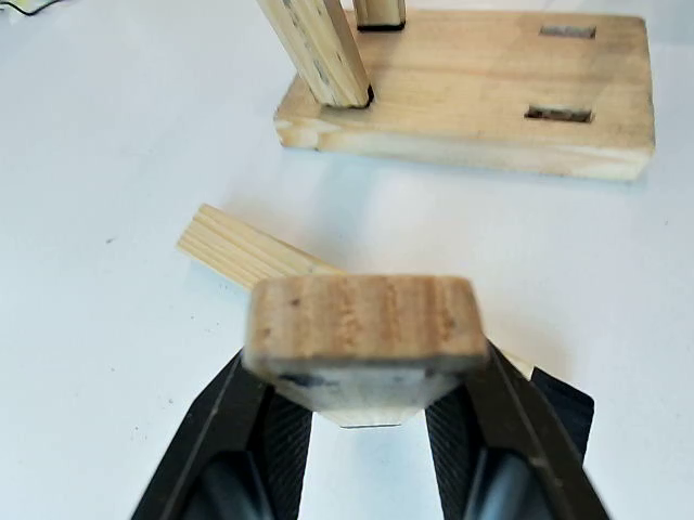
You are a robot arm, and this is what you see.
- closest between the spot at column 99, row 367 and the spot at column 153, row 244: spot at column 99, row 367
- the spot at column 525, row 160 camera depth (inches): 8.0
- lens-to-spot at column 483, row 68 distance (inches): 9.0
- Distance (the spot at column 153, row 244, the spot at column 383, row 482) (inches): 8.4
- the spot at column 572, row 36 to the spot at column 383, row 482 depth separation (inches): 3.0
